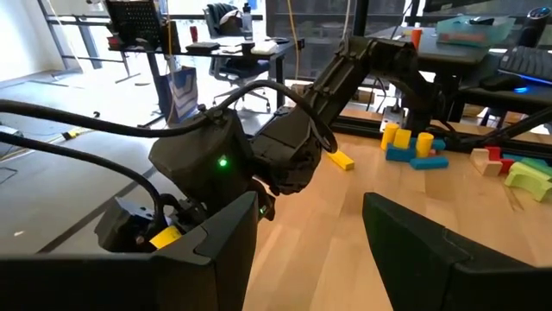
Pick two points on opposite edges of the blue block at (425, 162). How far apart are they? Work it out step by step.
Actual size ≈ 7.7 cm
Edges: (411, 164), (448, 161)
Size in pixels = √((448 − 411)² + (164 − 161)²) = 37 px
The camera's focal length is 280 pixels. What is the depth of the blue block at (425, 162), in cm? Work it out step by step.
Distance = focal length × actual size / size in pixels = 280 × 7.7 / 37 = 58.3 cm
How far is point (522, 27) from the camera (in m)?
1.973
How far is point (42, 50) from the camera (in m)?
4.038
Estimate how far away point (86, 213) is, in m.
1.731
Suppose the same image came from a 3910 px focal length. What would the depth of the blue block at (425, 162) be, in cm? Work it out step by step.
Distance = focal length × actual size / size in pixels = 3910 × 7.7 / 37 = 813.7 cm
